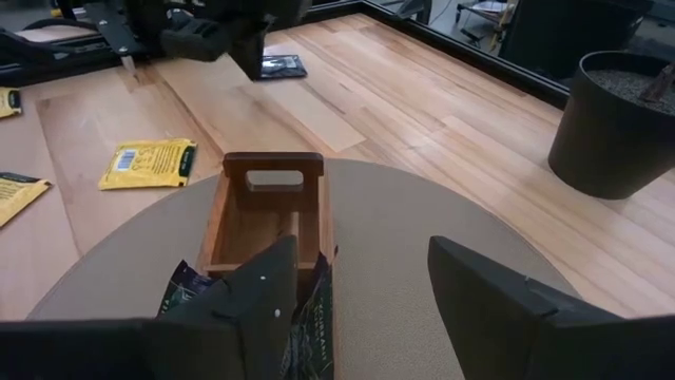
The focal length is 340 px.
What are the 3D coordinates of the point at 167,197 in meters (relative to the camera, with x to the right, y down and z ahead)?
(-0.143, 0.005, 0.292)

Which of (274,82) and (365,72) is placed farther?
(365,72)

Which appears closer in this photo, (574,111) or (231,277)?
(231,277)

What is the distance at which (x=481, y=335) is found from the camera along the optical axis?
7.7cm

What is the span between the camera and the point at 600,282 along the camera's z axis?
25.6 centimetres

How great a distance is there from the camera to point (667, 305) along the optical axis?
9.67 inches

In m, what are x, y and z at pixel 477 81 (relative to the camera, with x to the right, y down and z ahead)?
(0.198, -0.153, 0.472)

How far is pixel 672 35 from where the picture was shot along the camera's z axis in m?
2.064

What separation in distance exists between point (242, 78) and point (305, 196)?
0.258 meters

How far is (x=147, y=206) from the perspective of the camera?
28.6 centimetres

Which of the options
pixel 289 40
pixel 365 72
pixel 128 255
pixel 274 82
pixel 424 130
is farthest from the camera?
pixel 289 40

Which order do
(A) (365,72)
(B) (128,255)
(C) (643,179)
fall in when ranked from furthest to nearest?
(A) (365,72) > (C) (643,179) > (B) (128,255)

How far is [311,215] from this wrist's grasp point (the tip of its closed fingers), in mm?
162

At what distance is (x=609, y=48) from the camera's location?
1.765 meters

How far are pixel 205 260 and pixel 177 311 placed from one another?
0.145 meters

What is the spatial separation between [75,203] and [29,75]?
0.239m

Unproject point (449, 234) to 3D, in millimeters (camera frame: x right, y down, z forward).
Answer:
(95, 35, 280)

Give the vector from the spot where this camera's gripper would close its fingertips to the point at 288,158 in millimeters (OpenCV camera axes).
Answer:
(-42, -41, 127)

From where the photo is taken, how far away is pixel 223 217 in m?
0.222

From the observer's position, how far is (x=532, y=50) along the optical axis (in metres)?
2.031

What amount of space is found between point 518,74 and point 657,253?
281mm

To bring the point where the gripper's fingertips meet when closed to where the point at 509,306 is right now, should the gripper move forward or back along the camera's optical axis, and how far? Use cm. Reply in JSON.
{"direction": "back", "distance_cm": 4.3}

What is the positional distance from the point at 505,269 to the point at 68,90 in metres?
0.503

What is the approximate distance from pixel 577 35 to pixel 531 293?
2.351 metres

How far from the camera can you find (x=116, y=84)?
0.418m

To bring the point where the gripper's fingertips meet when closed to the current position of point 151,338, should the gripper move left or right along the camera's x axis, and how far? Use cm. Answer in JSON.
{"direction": "left", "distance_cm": 2.9}

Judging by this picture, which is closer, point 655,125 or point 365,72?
point 655,125
